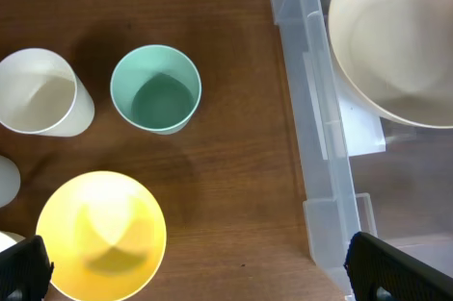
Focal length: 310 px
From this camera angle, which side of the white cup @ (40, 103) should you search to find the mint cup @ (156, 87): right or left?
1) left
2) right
2
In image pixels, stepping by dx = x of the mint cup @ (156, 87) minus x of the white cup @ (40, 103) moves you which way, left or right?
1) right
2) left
1
